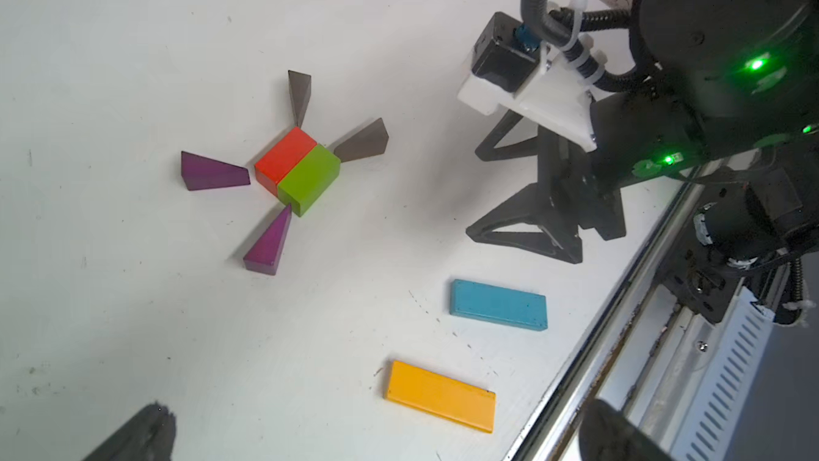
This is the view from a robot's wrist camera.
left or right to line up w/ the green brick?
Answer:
left
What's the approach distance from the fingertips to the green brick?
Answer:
29.5cm
